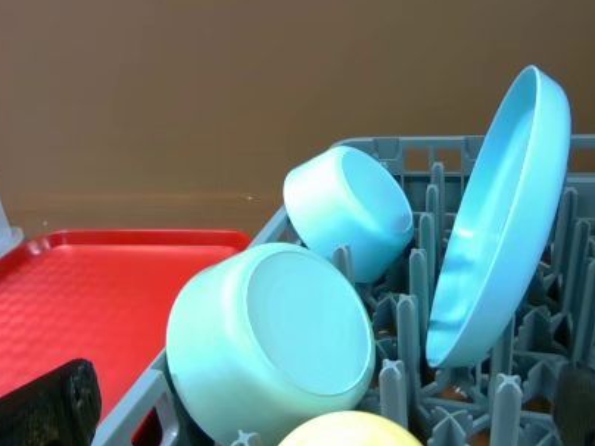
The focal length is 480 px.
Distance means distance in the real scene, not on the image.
1. Can you estimate how far pixel (374, 130) is from pixel (28, 196)? Roughly is fine.
57 centimetres
2. In this picture, how far from the camera is pixel (12, 252)? Roughly is fine.
57 centimetres
3. how far pixel (124, 167) from pixel (452, 39)
Roughly is fine.
49 centimetres
4. camera to pixel (374, 130) distance pls
Roughly is fine.
60 centimetres
5. How much distance separates the camera from pixel (124, 167)? Roughly is fine.
72 centimetres
6. For this image, determine the depth of pixel (28, 196). Roughly is fine.
79 centimetres
